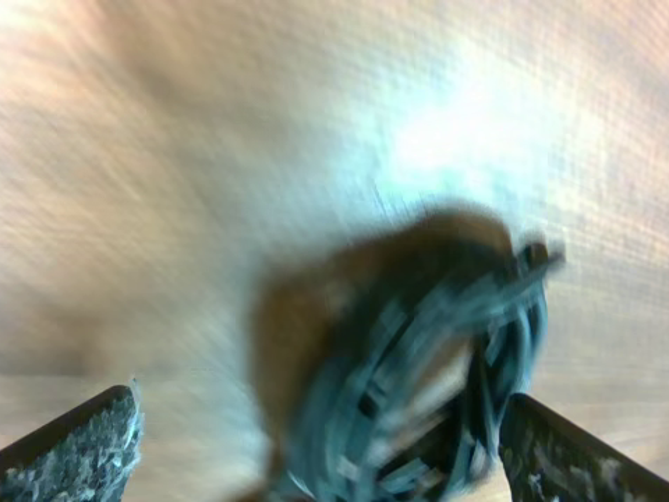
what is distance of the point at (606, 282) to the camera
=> roughly 0.193 meters
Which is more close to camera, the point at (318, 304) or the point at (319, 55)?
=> the point at (319, 55)
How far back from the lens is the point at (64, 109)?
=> roughly 0.075 meters
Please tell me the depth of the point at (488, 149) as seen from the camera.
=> roughly 0.126 meters
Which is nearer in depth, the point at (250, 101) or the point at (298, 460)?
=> the point at (250, 101)
